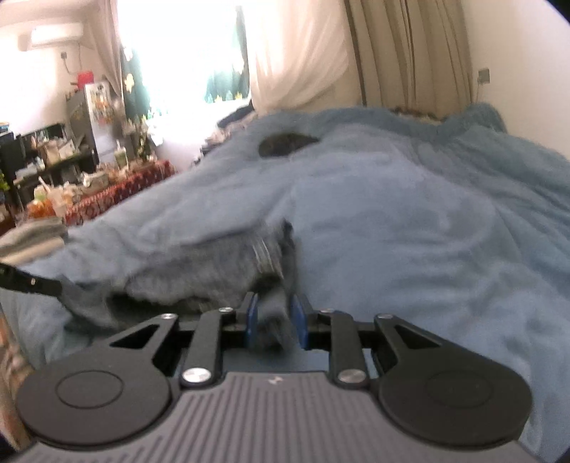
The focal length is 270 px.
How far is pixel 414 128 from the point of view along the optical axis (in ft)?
3.739

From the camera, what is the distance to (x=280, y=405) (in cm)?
4.8

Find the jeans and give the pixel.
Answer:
(200, 274)

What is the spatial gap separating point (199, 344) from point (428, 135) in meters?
1.365

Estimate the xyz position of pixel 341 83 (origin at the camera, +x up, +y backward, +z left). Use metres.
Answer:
(1.090, -1.597, -0.416)

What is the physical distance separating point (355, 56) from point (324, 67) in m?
0.243

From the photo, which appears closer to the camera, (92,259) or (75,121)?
(92,259)

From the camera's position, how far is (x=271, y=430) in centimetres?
4.1

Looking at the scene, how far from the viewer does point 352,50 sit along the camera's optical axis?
1.483 meters

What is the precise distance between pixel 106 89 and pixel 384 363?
3.431 meters

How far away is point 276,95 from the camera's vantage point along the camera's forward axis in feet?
5.822

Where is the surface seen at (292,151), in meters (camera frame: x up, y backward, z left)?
(0.394, -1.139, -0.045)

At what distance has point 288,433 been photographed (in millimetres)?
40

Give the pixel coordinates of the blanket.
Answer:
(410,232)

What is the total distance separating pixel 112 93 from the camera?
225.4 cm

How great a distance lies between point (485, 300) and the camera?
21.4 cm

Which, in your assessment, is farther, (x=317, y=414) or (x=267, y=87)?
(x=267, y=87)

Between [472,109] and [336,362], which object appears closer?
[336,362]

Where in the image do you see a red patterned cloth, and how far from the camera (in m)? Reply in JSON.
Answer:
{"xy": [118, 192], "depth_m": 1.288}

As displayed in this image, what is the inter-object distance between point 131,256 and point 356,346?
0.482 meters
